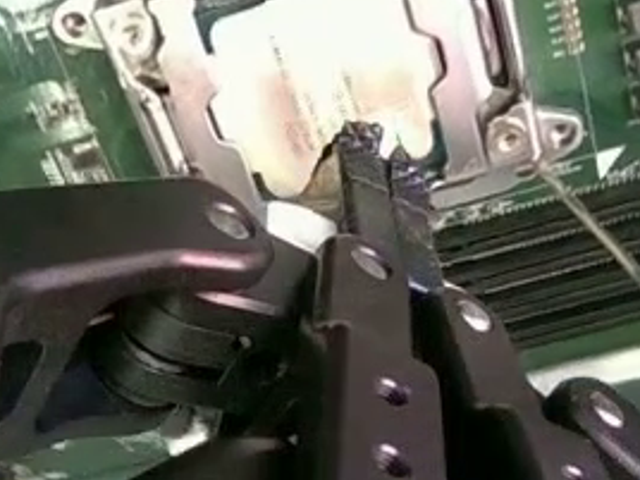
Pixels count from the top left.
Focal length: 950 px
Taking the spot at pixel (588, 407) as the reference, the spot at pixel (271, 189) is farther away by 10 cm.
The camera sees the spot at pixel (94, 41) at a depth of 20 cm.
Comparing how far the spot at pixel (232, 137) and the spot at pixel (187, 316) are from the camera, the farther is the spot at pixel (232, 137).
